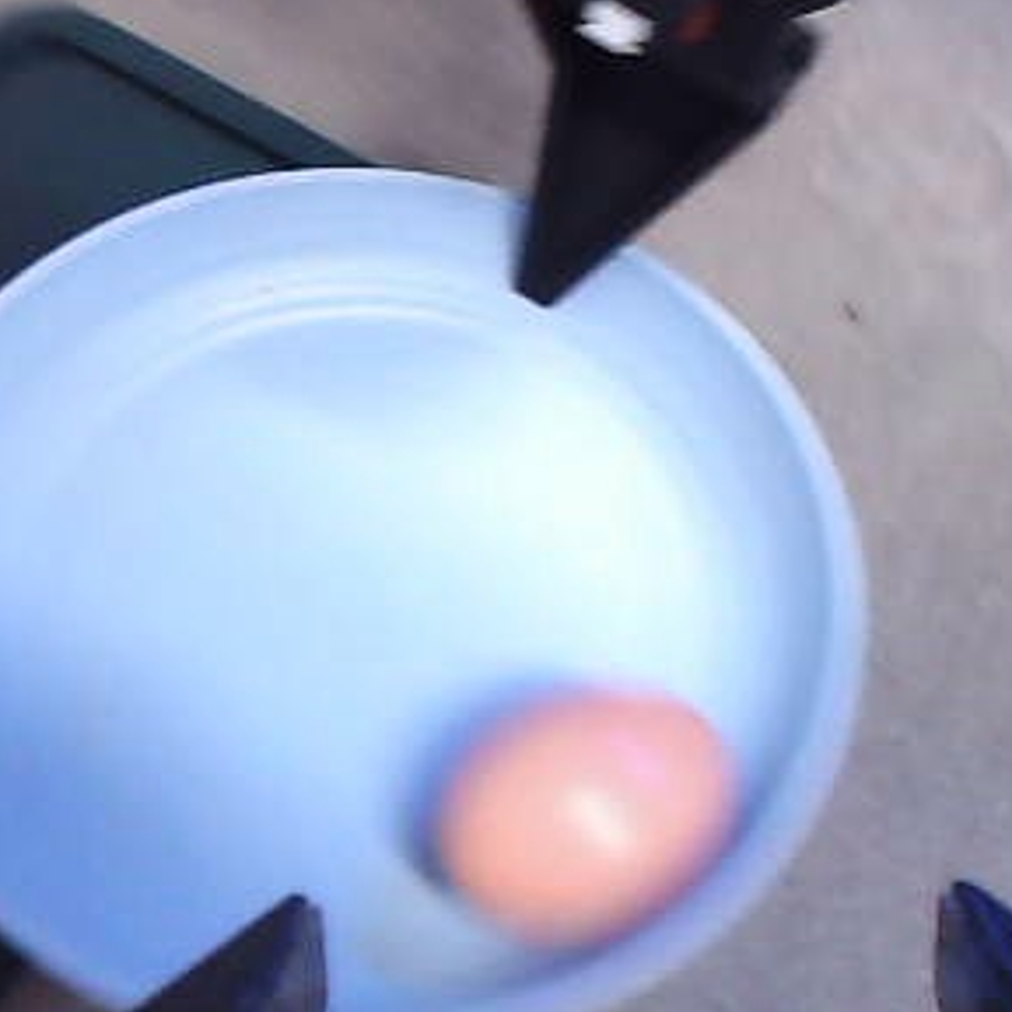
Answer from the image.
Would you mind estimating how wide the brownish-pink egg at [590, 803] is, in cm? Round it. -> The width of the brownish-pink egg at [590, 803] is 6 centimetres.
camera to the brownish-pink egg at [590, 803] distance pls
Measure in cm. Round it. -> From the lens, the brownish-pink egg at [590, 803] is about 31 centimetres away.
